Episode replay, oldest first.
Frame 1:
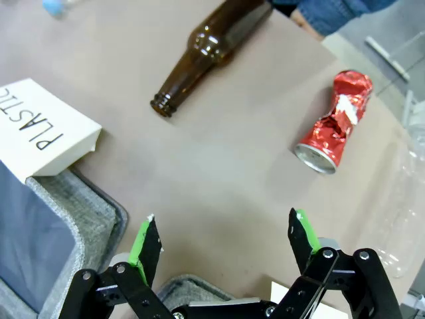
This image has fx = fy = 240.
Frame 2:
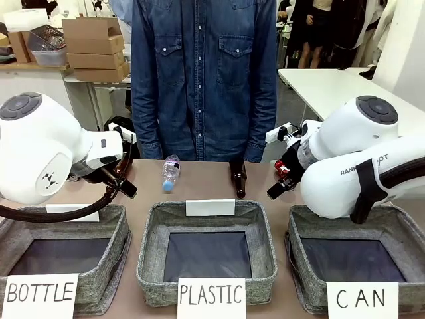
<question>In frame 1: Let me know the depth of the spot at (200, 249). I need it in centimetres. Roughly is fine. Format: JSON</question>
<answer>{"result_cm": 24}</answer>
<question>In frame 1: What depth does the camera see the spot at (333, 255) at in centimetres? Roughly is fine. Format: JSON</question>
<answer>{"result_cm": 9}</answer>
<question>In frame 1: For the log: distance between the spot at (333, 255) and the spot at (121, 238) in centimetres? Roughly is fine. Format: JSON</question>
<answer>{"result_cm": 21}</answer>
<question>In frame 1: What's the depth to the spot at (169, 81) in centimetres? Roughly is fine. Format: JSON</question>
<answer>{"result_cm": 22}</answer>
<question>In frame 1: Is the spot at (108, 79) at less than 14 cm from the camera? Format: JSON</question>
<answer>{"result": false}</answer>
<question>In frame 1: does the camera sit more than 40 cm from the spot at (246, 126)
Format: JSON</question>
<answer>{"result": false}</answer>
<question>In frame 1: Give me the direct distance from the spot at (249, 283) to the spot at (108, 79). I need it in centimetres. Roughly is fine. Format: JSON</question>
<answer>{"result_cm": 28}</answer>
